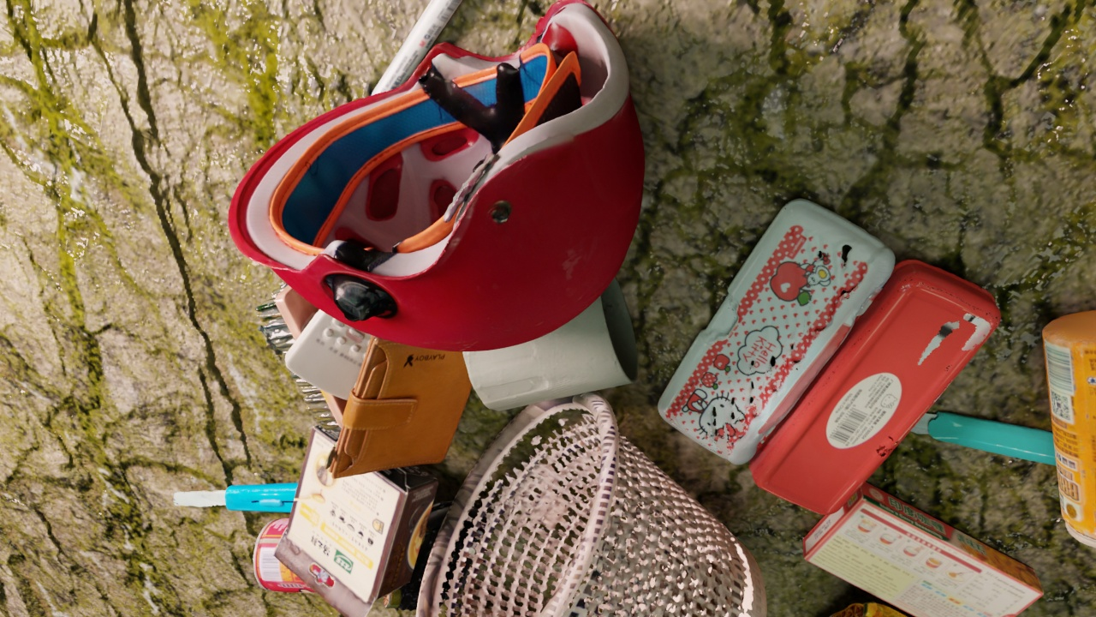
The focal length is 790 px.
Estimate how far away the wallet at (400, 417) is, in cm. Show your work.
Endpoints: (342, 410), (464, 409)
Physical size ≈ 9.2 cm
Apparent size = √((464 - 342)² + (410 - 409)²) = 122 px
Depth = focal length × physical size / apparent size = 790 × 9.2 / 122 = 59.6 cm
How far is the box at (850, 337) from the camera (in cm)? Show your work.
Endpoints: (917, 259), (764, 490)
Physical size ≈ 19.1 cm
Apparent size = √((917 - 764)² + (490 - 259)²) = 277 px
Depth = focal length × physical size / apparent size = 790 × 19.1 / 277 = 54.5 cm
